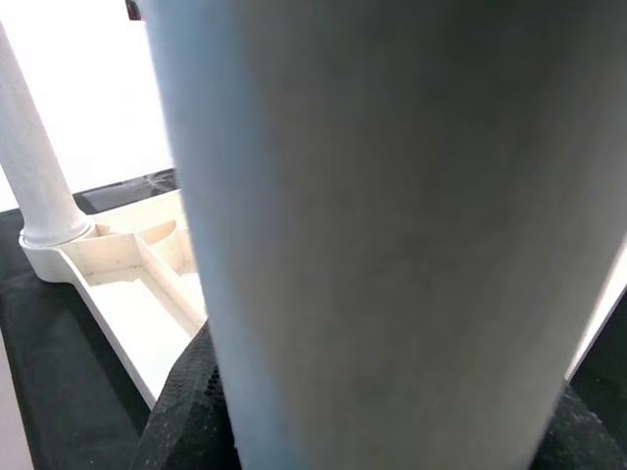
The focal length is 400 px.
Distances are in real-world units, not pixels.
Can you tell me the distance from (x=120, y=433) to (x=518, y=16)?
27.7 centimetres

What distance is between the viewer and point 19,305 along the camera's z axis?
0.337 meters

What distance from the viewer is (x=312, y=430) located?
0.208ft

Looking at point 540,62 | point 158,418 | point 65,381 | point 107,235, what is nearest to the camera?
point 540,62

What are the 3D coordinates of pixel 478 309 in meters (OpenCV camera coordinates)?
(0.022, 0.010, 0.051)

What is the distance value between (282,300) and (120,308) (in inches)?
12.47

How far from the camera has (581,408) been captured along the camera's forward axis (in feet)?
0.220

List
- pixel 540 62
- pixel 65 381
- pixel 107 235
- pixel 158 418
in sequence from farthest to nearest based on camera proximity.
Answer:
pixel 107 235 > pixel 65 381 > pixel 158 418 > pixel 540 62

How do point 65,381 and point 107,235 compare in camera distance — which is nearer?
point 65,381

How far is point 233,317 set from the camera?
0.197 ft

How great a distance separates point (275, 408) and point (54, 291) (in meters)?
0.368

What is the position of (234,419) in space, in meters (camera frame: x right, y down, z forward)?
(-0.013, 0.033, 0.068)

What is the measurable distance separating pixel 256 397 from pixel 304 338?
17 millimetres

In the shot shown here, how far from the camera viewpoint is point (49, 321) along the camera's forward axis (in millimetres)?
320

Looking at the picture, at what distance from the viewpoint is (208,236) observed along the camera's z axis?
0.186ft

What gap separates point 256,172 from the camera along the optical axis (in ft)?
0.157

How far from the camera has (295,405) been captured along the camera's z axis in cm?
6.2

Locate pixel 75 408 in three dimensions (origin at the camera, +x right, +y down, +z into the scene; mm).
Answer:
(-149, 114, 250)

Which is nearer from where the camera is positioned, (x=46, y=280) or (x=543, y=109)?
(x=543, y=109)

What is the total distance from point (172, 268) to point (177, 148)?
32.0 cm

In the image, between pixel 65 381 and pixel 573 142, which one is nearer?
pixel 573 142

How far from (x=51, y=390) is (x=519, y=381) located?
299mm

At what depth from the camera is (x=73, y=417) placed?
0.244 meters
